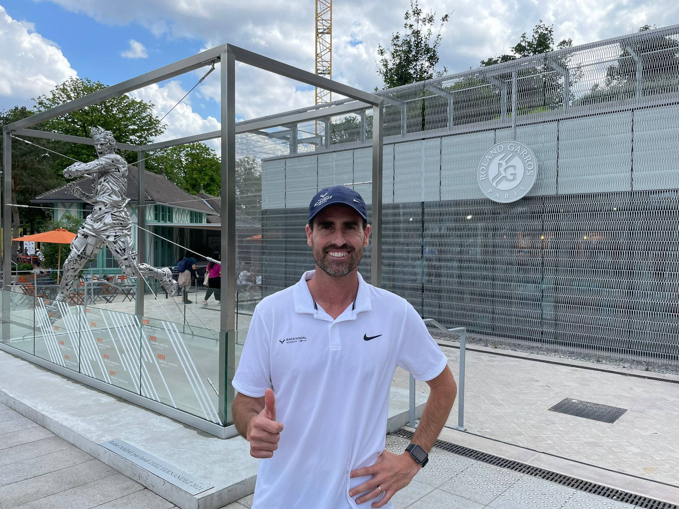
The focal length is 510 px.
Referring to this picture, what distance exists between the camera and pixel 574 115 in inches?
359

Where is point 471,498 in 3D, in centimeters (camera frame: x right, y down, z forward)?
(99, 184, 382)

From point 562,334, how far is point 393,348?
844 centimetres

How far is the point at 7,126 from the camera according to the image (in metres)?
7.74

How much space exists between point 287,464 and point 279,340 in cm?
42

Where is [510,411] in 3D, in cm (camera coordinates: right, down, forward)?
(205, 188, 611)

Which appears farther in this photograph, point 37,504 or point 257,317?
point 37,504

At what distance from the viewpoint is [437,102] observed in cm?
1065

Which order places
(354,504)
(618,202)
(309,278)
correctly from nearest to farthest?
(354,504), (309,278), (618,202)

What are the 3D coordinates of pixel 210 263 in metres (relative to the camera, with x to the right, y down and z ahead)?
(-3.60, 0.27, 14.20)

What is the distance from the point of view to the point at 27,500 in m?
3.63

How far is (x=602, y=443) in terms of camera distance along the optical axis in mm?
5137

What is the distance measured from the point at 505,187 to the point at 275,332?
886 centimetres

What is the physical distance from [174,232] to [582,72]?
18.0 m

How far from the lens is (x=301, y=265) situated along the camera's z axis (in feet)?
39.7

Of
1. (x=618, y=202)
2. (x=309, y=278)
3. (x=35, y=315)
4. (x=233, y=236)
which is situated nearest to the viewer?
(x=309, y=278)

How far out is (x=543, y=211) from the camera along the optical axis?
944 centimetres

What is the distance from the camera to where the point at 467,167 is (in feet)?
33.8

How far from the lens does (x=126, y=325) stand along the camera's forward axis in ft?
18.3

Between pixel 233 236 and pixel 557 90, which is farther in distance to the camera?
pixel 557 90

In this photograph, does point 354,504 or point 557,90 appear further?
point 557,90

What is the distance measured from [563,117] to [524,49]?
25.0 meters

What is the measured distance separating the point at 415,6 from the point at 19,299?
30.5 metres
